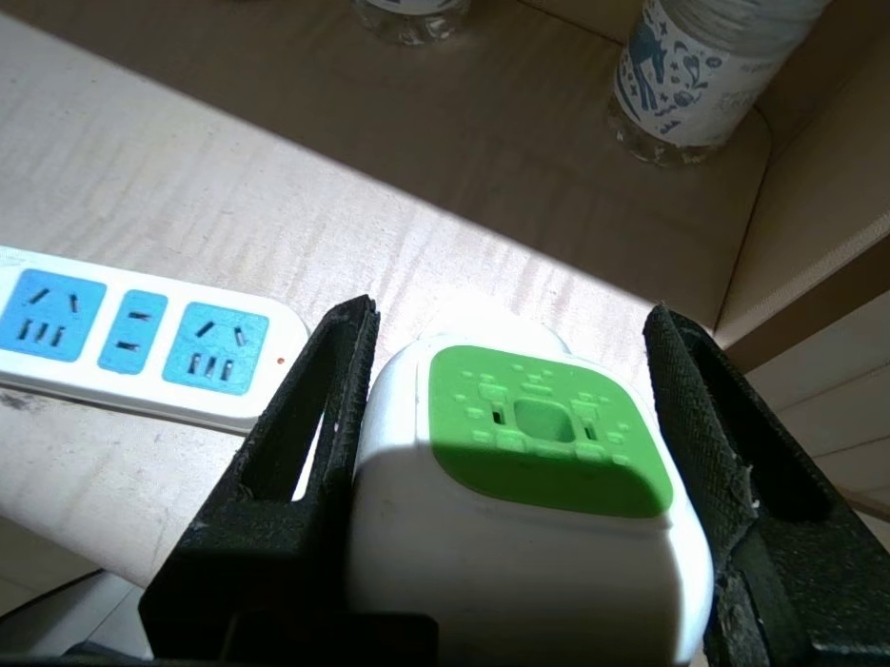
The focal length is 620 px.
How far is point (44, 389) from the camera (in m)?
0.24
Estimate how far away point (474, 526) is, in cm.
6.9
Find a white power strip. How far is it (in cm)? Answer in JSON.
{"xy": [98, 334], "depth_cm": 23.6}
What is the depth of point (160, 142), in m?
0.31
